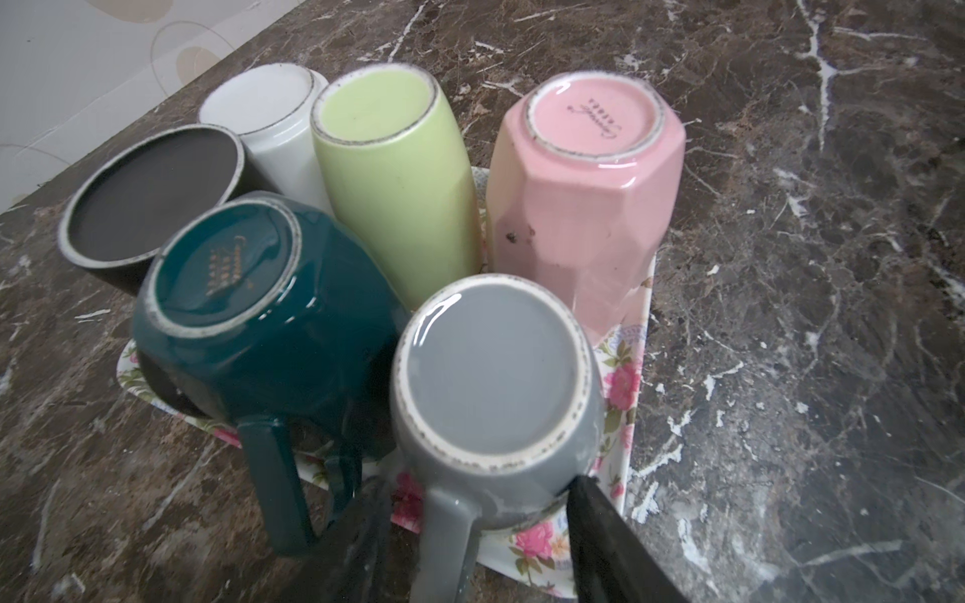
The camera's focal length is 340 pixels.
Which way is the dark teal mug near 269,312 from the hand, and how far along each of the hand's axes, in metres?
0.058 m to the left, then 0.043 m up, then 0.019 m forward
How far must I push the gripper forward so the fingertips line up with the floral tray near 527,556, in metres?
0.024 m
I need to center on the floral tray near 527,556. Shift left or right?
Right
